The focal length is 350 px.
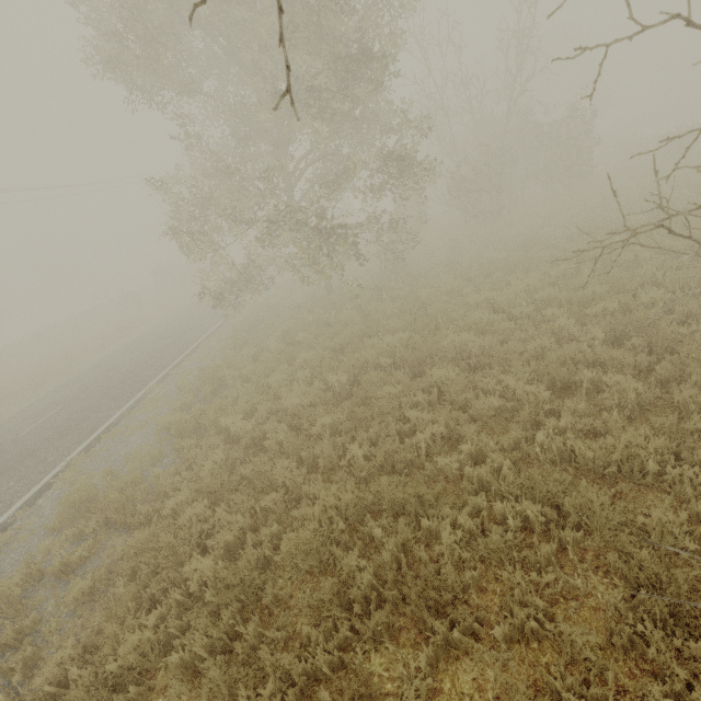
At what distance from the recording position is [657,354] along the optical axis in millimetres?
6285

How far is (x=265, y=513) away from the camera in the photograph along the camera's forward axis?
18.3ft

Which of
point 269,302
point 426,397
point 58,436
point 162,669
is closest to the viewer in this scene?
point 162,669

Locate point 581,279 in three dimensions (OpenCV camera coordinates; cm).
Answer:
(559, -171, 850)

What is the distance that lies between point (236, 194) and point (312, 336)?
5.97m

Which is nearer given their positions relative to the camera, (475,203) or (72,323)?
(475,203)

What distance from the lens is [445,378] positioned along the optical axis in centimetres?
684

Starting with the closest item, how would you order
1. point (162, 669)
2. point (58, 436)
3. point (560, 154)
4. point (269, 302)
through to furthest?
1. point (162, 669)
2. point (58, 436)
3. point (269, 302)
4. point (560, 154)

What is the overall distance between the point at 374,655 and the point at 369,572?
713 mm

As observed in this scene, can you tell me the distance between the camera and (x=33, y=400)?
608 inches

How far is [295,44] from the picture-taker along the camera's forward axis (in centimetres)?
911

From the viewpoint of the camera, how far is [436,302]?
33.5 feet

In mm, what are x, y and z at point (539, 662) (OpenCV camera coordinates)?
(1679, 2770, 3115)

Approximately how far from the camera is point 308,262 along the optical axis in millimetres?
11375

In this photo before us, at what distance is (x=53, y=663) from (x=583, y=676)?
5485 mm

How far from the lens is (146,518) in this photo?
6.13 metres

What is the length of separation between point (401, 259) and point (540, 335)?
8.78 m

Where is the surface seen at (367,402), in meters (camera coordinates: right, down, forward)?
(0.34, 1.03, 6.93)

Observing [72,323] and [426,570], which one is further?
[72,323]

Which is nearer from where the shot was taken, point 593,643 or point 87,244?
point 593,643

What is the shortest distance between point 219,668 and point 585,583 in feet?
12.1
